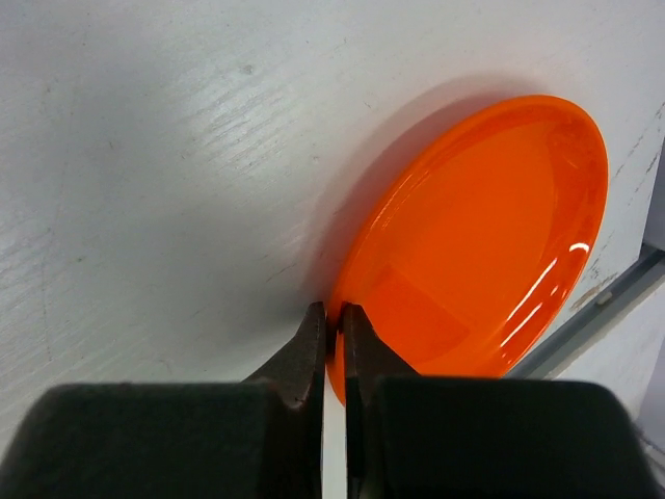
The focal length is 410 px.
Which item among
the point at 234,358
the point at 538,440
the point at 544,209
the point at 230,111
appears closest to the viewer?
the point at 538,440

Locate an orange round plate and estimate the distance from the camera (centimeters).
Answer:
(488,240), 18.1 centimeters

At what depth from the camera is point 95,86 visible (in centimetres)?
8.9

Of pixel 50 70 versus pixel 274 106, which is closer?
pixel 50 70

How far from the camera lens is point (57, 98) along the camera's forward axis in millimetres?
87

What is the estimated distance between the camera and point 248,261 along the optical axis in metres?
0.128

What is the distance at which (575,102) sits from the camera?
0.579 ft

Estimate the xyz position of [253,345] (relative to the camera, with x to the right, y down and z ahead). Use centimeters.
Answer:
(-3.0, 3.3, 14.3)

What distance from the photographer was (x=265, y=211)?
124 mm

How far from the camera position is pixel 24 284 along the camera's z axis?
9.9 centimetres

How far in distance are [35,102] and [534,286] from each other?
0.220 meters

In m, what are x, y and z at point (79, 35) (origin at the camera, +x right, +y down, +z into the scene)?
(-0.054, -0.045, 0.084)

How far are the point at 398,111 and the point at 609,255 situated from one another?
0.206 m

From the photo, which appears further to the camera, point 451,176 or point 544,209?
point 544,209

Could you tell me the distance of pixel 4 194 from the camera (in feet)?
0.293

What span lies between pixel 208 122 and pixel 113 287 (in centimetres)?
5.1

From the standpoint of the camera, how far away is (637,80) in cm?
19.6

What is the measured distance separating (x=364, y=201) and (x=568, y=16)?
108 mm
